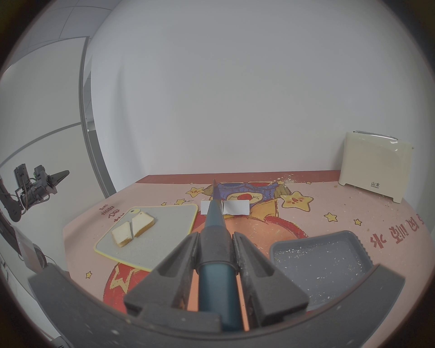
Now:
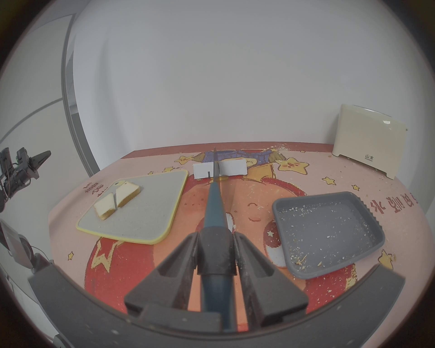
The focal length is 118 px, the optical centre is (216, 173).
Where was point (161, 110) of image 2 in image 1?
[174, 141]
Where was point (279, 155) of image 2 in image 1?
[284, 189]
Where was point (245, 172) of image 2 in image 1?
[247, 212]
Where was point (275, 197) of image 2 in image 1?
[275, 238]
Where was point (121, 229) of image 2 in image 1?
[138, 258]
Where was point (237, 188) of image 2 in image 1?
[241, 227]
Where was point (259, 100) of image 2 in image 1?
[266, 133]
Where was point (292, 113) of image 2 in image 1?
[298, 143]
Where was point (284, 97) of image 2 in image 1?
[290, 128]
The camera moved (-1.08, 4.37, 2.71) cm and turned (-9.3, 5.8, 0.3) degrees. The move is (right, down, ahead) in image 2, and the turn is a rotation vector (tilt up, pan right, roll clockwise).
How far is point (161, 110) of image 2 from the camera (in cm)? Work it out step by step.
Match in image 1: (174, 141)
Lens distortion: too large to triangulate
Estimated depth ≈ 47.7 cm
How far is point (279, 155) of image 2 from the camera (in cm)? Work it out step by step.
Match in image 1: (284, 189)
Lens distortion: too large to triangulate
Estimated depth ≈ 30.9 cm
